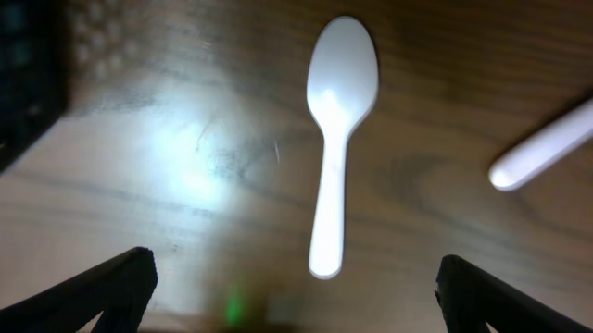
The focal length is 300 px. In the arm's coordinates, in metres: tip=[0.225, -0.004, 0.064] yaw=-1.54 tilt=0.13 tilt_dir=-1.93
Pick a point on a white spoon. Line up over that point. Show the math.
White spoon: at (343, 82)
Where the gripper would land: (277, 161)
Gap right in the picture ≈ 0.033 m
Gap up in the picture ≈ 0.043 m
Picture right, in the arm's axes = (cos(yaw), sin(yaw)) = (cos(-1.54), sin(-1.54)) = (0.031, -1.000)
Picture up, in the arm's axes = (-sin(yaw), cos(yaw)) = (1.000, 0.031)
Move = gap right × picture right + gap up × picture up = 0.033 × (0.031, -1.000) + 0.043 × (1.000, 0.031) = (0.044, -0.032) m
Goal = tip + move = (0.225, -0.004) + (0.044, -0.032) = (0.269, -0.036) m
Length of the move = √(0.044² + (-0.032)²) = 0.054 m
Lined up before moving (within 0.02 m)? 0.054 ≥ 0.02, so no
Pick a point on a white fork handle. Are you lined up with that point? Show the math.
White fork handle: at (554, 141)
Where the gripper would land: (277, 161)
Gap right in the picture ≈ 0.156 m
Gap up in the picture ≈ 0.010 m
Picture right, in the arm's axes = (cos(yaw), sin(yaw)) = (cos(-1.54), sin(-1.54)) = (0.031, -1.000)
Picture up, in the arm's axes = (-sin(yaw), cos(yaw)) = (1.000, 0.031)
Move = gap right × picture right + gap up × picture up = 0.156 × (0.031, -1.000) + 0.010 × (1.000, 0.031) = (0.015, -0.156) m
Goal = tip + move = (0.225, -0.004) + (0.015, -0.156) = (0.240, -0.160) m
Length of the move = √(0.015² + (-0.156)²) = 0.157 m
Lined up (within 0.02 m)? 0.157 ≥ 0.02, so no
